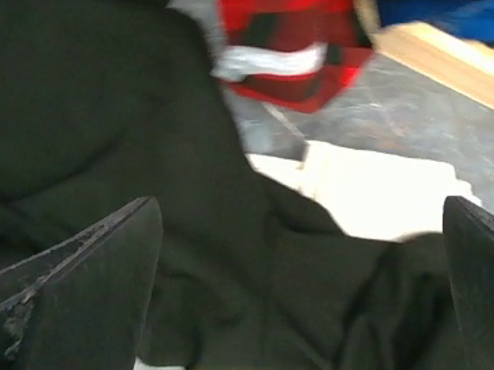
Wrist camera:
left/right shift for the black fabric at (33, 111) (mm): left by 179
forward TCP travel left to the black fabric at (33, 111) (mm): 160
